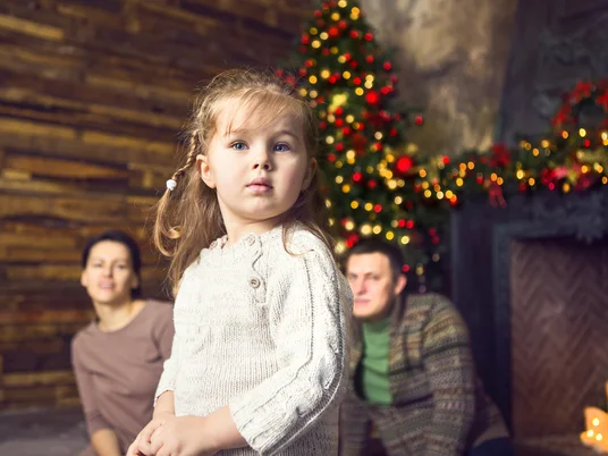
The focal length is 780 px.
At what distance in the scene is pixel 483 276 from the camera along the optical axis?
17.8ft

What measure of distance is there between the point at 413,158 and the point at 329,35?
4.18ft

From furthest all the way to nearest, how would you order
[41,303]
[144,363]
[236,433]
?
[41,303] > [144,363] > [236,433]

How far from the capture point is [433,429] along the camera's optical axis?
301 centimetres

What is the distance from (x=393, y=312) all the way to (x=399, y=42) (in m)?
3.87

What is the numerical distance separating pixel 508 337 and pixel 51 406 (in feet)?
10.3

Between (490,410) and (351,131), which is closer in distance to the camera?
(490,410)

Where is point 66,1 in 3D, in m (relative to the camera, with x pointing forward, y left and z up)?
(5.42, 1.66, 1.58)

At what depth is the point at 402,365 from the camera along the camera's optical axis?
3.24 m

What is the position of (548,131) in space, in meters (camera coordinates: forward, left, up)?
(4.98, -1.55, 0.62)

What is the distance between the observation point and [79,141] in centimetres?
548

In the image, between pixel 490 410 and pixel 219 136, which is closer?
pixel 219 136

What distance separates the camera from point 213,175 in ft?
4.98

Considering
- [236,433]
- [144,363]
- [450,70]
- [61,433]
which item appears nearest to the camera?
[236,433]

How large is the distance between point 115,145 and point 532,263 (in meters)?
3.06

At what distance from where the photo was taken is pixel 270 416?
128cm

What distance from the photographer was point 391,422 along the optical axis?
328cm

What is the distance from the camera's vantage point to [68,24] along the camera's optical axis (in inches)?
214

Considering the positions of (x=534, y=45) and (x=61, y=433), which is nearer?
(x=61, y=433)

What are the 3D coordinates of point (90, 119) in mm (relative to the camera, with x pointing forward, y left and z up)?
(5541, 1527, 773)

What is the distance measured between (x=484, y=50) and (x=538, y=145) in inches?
60.1

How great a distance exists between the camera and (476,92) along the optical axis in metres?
6.09

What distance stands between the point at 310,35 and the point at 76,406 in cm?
328
